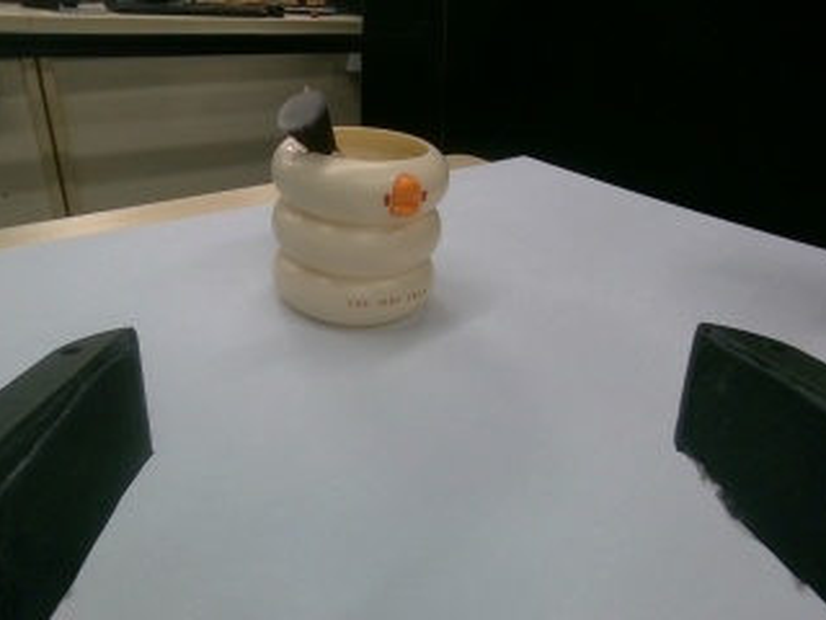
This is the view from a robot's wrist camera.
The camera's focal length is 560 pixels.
Check whether the width of the brush near 305,122 is under 10 mm. -> No.
